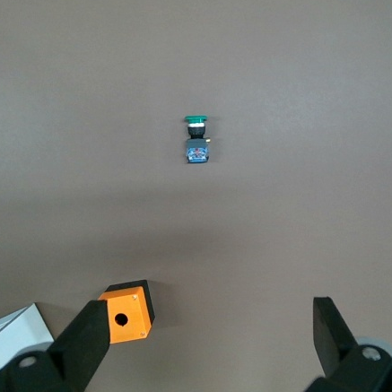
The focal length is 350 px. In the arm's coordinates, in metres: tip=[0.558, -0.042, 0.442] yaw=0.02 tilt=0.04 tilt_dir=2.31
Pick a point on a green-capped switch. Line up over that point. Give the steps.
Green-capped switch: pixel (196, 139)
Going straight down, the gripper lands at: (232, 189)
Error right in the picture ≈ -0.059 m
Error up in the picture ≈ 0.088 m
Picture right, in the arm's axes = (cos(yaw), sin(yaw)) = (cos(0.02), sin(0.02)) = (1.000, 0.020)
Picture up, in the arm's axes = (-sin(yaw), cos(yaw)) = (-0.020, 1.000)
Move = error right · picture right + error up · picture up = -0.059 · (1.000, 0.020) + 0.088 · (-0.020, 1.000) = (-0.061, 0.087) m
New position = tip + move = (0.558, -0.042) + (-0.061, 0.087) = (0.497, 0.045) m
Distance to move = √((-0.061)² + 0.087²) = 0.106 m
Lined up already (within 0.02 m)? 0.106 ≥ 0.02, so no
